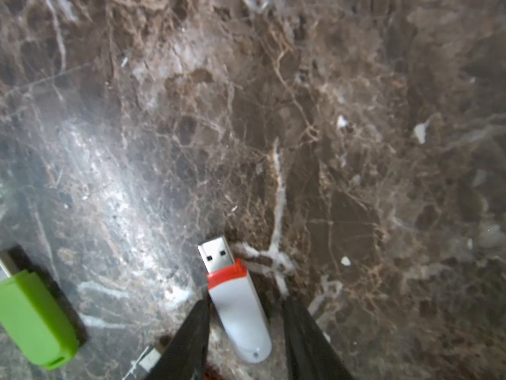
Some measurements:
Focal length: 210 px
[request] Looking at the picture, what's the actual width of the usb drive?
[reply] Looks like 0.7 inches.
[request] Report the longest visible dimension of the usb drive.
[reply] I make the usb drive about 2.2 inches.
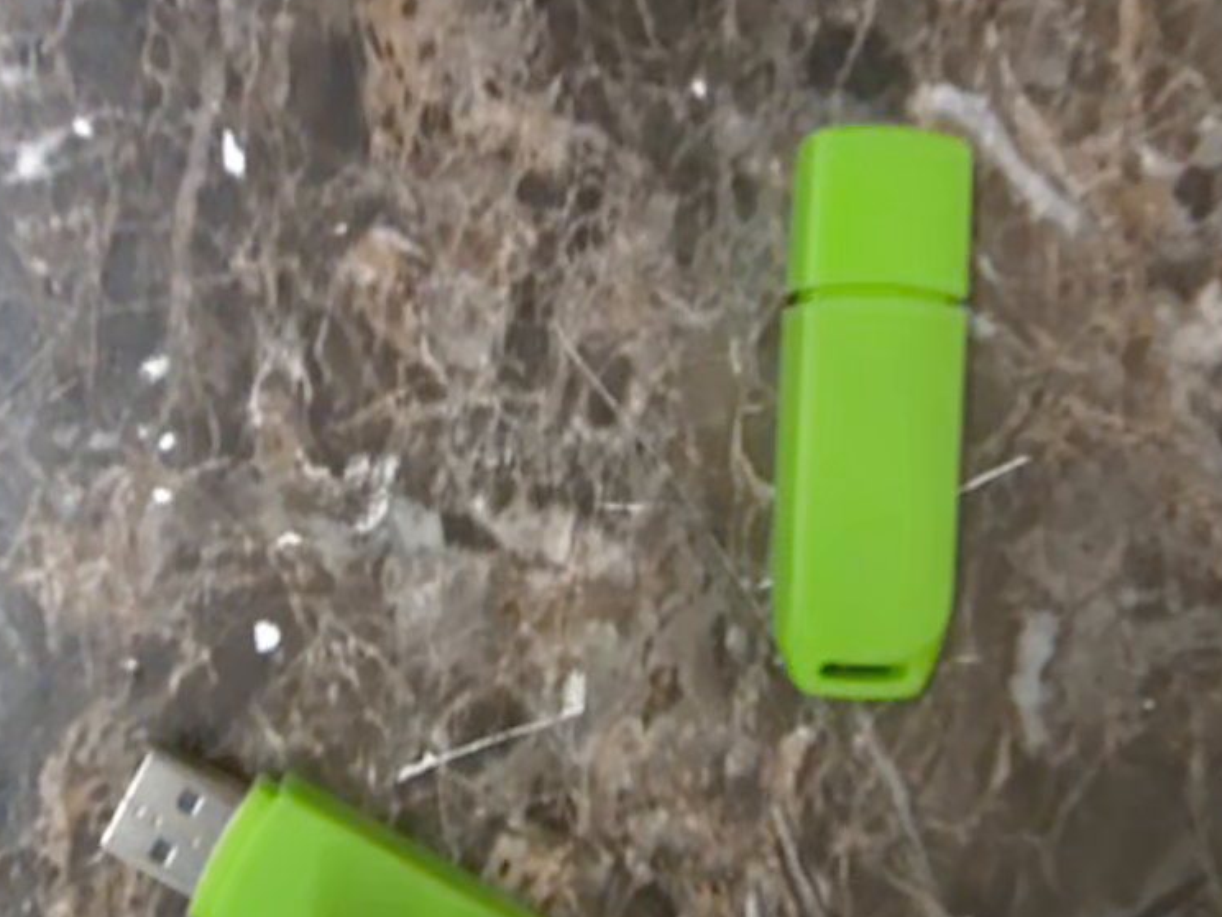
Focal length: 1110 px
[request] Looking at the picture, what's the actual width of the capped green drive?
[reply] Looks like 0.8 inches.
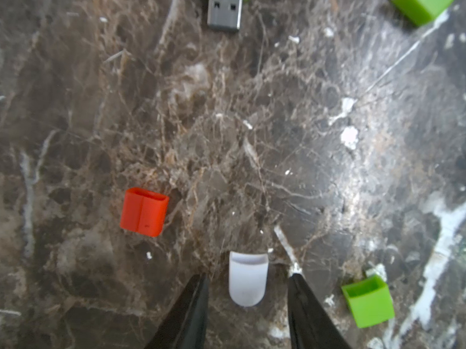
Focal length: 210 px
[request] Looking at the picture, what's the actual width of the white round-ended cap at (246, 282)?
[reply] Looks like 0.7 inches.
